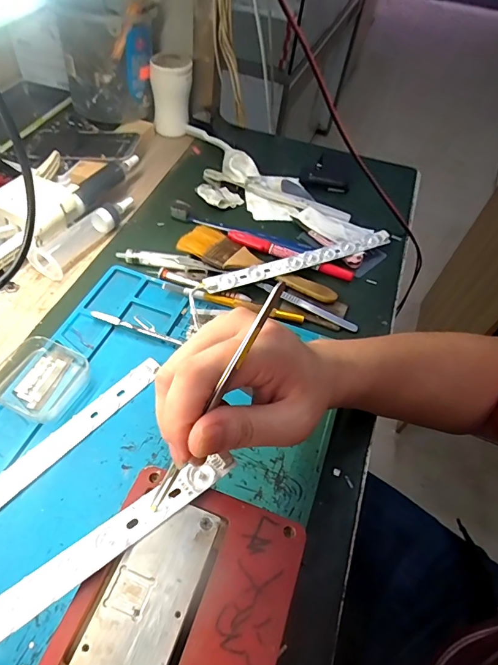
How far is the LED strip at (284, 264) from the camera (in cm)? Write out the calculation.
Edge pixels: (200, 289), (389, 237)
True size ≈ 20.1 cm
Size in the image = √((389 − 200)² + (289 − 237)²) = 196 px
Focal length ≈ 410 px
Distance from the camera = focal length × true size ÷ size in the image = 410 × 20.1 ÷ 196 = 42.0 cm
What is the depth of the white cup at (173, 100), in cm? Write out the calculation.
Edge pixels: (171, 54), (168, 138)
True size ≈ 11.3 cm
Size in the image = √((171 − 168)² + (138 − 54)²) = 84 px
Distance from the camera = focal length × true size ÷ size in the image = 410 × 11.3 ÷ 84 = 55.2 cm
